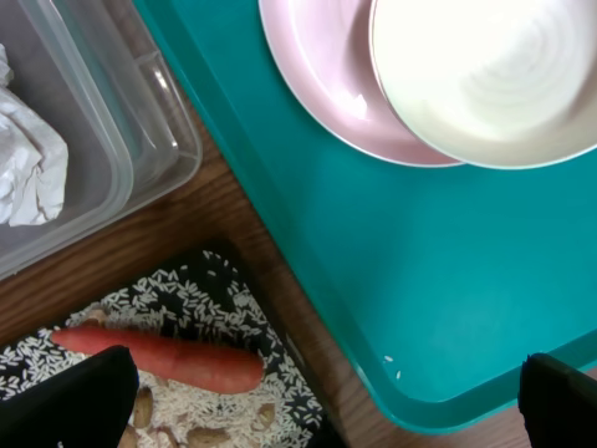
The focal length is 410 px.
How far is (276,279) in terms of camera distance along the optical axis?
267mm

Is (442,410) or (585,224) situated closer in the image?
(585,224)

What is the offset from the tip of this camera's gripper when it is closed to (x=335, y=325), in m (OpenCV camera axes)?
(0.017, 0.031, 0.162)

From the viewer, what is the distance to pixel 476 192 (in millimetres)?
243

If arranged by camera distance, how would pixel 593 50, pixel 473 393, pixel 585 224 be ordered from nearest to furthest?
pixel 593 50 < pixel 585 224 < pixel 473 393

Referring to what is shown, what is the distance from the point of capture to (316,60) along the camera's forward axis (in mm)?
222

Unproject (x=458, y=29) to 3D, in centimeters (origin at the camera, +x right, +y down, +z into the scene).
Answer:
(8.8, -10.7, 21.6)

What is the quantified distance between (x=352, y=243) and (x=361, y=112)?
80 mm

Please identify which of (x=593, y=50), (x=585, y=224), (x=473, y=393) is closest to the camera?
(x=593, y=50)

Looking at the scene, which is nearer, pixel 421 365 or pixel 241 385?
pixel 241 385

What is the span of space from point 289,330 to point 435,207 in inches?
5.01

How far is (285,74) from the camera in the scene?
0.716ft

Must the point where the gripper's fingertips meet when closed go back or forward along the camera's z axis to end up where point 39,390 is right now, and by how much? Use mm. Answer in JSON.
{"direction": "back", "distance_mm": 22}

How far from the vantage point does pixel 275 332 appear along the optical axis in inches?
10.65

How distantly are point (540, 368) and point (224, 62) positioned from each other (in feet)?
0.70

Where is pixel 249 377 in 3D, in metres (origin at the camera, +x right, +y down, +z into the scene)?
(-0.030, 0.096, 0.254)

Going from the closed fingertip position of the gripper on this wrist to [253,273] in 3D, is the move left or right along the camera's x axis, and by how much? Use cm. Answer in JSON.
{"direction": "left", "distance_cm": 3.5}

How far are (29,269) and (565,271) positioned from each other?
1.145 ft

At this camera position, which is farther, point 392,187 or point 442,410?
point 442,410

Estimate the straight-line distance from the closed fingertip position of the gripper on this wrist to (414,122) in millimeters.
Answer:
131

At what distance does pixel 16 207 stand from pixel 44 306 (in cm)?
8.5

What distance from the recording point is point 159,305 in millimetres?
270

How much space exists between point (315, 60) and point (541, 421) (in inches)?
7.77

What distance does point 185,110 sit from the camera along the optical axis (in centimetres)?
23.2

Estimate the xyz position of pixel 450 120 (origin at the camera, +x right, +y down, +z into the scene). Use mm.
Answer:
(88, -60, 227)

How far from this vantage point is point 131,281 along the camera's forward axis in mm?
268

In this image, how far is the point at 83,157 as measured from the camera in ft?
0.81
